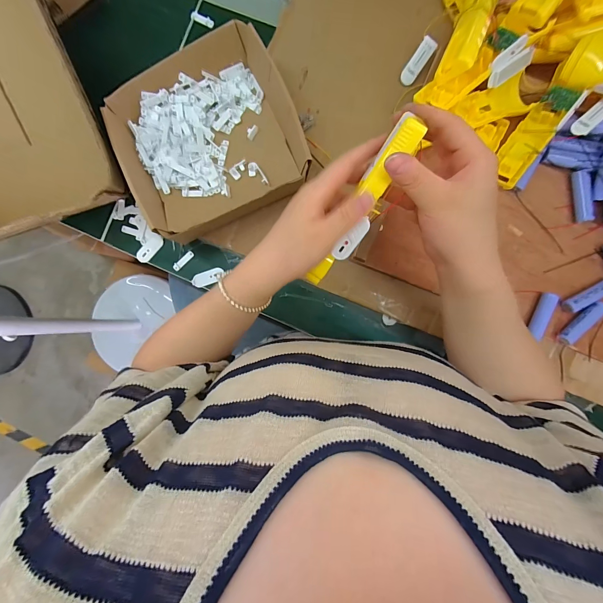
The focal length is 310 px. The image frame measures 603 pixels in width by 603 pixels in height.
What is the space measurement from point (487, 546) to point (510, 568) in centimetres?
1.1

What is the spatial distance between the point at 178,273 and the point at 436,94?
41.9 cm

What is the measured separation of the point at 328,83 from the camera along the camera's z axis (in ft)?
1.474

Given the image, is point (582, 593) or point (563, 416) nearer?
point (582, 593)

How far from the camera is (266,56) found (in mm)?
384

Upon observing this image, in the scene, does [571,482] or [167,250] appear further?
[167,250]

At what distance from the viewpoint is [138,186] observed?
411 millimetres

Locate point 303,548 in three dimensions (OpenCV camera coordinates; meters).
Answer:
(0.001, 0.124, 0.154)

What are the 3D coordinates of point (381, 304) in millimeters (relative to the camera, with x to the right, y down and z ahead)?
(114, 5, 436)

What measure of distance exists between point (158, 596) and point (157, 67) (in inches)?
21.16

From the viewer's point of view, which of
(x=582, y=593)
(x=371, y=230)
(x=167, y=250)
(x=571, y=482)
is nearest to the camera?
(x=582, y=593)

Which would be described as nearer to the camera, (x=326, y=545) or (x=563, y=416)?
(x=326, y=545)

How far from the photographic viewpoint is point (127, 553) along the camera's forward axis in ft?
0.514

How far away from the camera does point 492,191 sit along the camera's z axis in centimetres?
23.6

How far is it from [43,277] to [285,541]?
1547 mm

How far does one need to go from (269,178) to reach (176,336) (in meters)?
0.250

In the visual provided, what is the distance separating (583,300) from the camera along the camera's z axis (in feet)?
1.275

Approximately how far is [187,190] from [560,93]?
490 mm

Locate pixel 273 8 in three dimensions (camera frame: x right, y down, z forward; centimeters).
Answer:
(-4.4, -45.9, 48.3)

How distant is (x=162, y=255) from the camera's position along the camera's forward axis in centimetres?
47.6

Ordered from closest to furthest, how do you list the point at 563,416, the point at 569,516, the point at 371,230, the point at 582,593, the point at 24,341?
the point at 582,593, the point at 569,516, the point at 563,416, the point at 371,230, the point at 24,341

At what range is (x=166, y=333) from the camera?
1.100 ft

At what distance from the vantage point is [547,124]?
37.6cm
